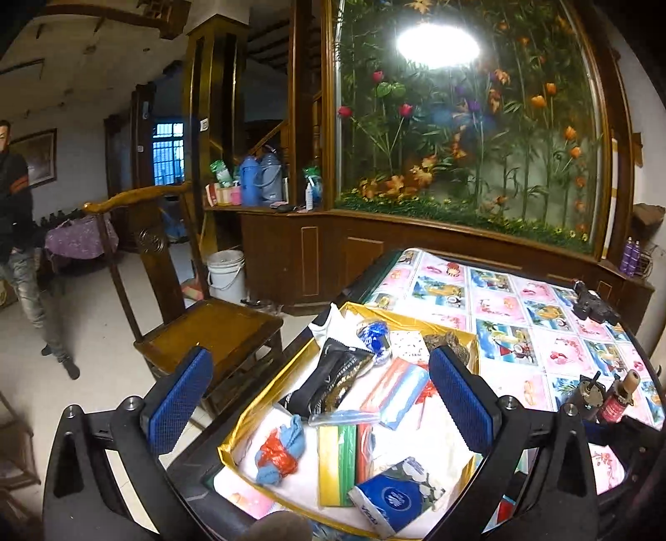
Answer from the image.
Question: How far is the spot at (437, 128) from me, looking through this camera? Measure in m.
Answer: 1.1

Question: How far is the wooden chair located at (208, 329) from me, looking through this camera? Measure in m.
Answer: 0.8

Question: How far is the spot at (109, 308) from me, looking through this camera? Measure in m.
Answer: 1.8

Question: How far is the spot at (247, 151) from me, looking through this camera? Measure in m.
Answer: 2.0

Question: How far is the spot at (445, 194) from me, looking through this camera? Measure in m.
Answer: 1.3

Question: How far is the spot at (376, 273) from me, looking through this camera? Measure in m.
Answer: 0.6

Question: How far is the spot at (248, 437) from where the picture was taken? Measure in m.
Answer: 0.2

